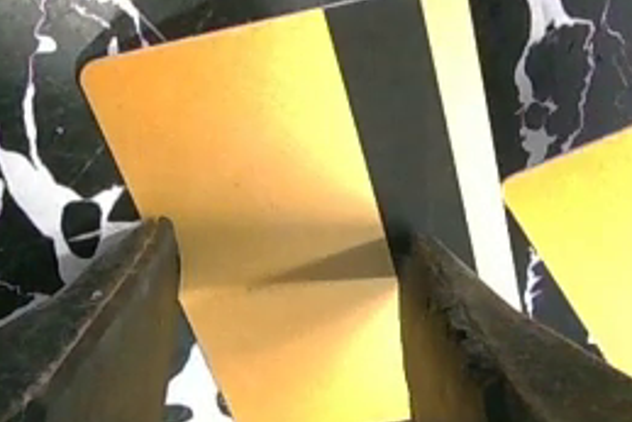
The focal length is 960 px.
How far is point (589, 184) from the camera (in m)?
0.142
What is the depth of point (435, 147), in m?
0.138
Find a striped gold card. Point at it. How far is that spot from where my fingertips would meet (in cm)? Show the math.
Where the fingertips would meet: pixel (280, 252), depth ~ 14.9 cm
Striped gold card: pixel (306, 137), depth ~ 13.6 cm
Ahead = object depth - fingertip depth = 13.6 - 14.9 = -1.3 cm
Right of the fingertips ~ 0.4 cm
Down from the fingertips ~ -1.8 cm
Total distance = sqrt(ahead**2 + right**2 + down**2) = sqrt((-1.3)**2 + 0.4**2 + (-1.8)**2) = 2.3 cm
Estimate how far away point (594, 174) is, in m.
0.141
